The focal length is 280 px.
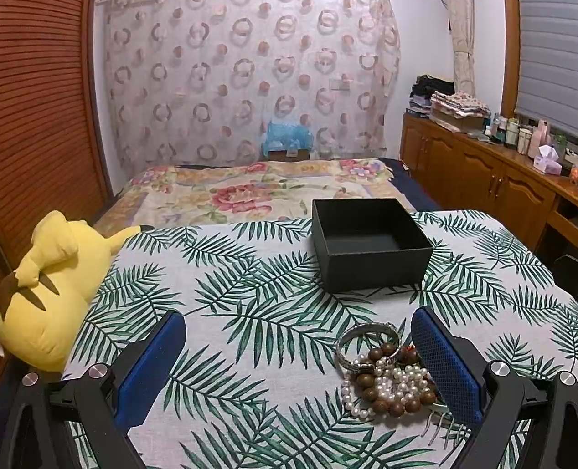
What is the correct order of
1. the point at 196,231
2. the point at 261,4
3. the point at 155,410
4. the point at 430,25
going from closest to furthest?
the point at 155,410 < the point at 196,231 < the point at 261,4 < the point at 430,25

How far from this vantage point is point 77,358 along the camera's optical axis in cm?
22.0

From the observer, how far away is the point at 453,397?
0.066 metres

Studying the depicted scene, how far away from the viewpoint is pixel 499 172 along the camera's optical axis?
1.172 meters

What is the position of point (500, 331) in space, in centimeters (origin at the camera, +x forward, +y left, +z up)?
(24.6, -24.7, -11.6)

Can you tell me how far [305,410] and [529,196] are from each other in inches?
55.80

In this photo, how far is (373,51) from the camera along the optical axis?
5.792 ft

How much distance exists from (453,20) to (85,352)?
2.643m

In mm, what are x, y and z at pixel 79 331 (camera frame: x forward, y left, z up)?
(251, 251, -116)

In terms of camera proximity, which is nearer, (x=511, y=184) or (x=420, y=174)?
(x=511, y=184)

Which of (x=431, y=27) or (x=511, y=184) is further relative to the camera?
(x=431, y=27)

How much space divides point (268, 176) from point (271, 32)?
3.988 ft

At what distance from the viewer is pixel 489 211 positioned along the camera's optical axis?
1.282m

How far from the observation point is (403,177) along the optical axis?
1.387m

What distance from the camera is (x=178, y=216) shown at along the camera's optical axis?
1.060 meters

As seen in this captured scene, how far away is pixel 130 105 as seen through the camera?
1.763 metres

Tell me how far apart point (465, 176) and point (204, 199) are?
1504mm

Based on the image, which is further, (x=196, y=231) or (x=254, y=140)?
(x=254, y=140)

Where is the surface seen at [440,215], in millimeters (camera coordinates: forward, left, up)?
(470, -283, 35)

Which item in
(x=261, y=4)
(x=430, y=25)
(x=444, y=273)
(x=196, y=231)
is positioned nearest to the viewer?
(x=444, y=273)

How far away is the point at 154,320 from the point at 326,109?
2.087 m

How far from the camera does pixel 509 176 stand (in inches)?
43.32

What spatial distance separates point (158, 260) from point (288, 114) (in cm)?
192.4
